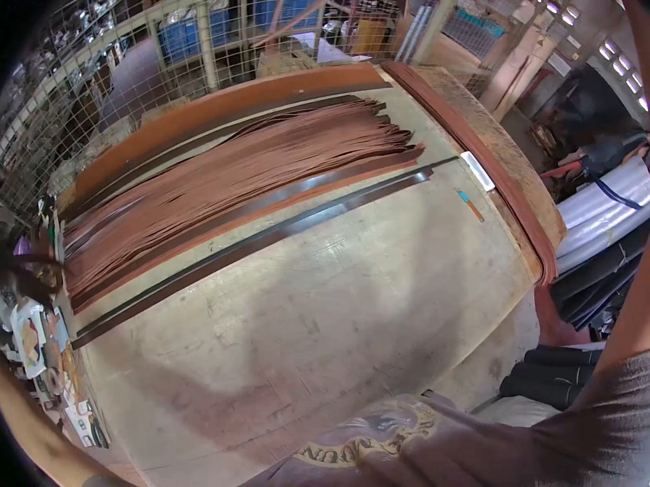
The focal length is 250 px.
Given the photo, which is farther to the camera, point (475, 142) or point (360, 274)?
point (475, 142)

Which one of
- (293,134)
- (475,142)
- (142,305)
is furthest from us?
(475,142)

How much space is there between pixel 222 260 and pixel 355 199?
39.4 cm

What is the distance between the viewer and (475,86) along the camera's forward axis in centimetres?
160.0

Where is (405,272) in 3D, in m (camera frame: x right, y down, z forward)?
(0.211, 0.075, 0.627)

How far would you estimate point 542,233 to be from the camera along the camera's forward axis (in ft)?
2.577

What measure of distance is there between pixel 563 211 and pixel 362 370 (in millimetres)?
2170

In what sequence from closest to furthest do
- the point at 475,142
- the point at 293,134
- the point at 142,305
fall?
the point at 142,305
the point at 293,134
the point at 475,142

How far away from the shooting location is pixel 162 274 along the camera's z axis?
0.553 m

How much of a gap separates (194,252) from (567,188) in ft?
9.191

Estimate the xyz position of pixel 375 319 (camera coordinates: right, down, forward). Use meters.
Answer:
(0.122, 0.186, 0.585)

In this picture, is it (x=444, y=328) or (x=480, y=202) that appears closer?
(x=444, y=328)

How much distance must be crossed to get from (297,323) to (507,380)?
6.251 feet

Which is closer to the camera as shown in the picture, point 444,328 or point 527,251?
point 444,328

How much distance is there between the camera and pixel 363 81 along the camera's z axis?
94.9 cm

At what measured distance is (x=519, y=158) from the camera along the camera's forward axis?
94.1cm

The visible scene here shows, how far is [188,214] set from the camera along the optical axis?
58.5cm

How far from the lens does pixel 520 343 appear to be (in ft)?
4.507

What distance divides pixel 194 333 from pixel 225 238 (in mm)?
250

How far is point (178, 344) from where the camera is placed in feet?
1.622

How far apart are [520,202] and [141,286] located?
55.55 inches

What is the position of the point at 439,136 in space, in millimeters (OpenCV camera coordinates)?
(442, -433, 852)

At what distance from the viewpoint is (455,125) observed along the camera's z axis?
91.0 cm
